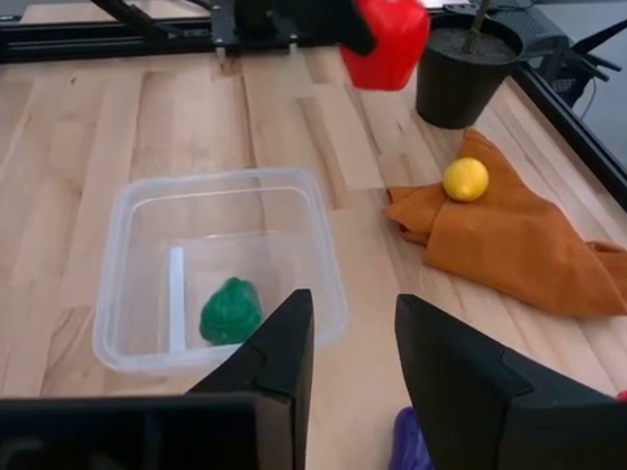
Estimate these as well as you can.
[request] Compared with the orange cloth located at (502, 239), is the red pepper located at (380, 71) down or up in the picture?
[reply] up
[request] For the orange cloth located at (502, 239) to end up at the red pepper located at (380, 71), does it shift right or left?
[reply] left
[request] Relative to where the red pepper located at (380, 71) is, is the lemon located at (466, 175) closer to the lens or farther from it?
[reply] farther
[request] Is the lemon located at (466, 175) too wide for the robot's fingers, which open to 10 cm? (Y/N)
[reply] N
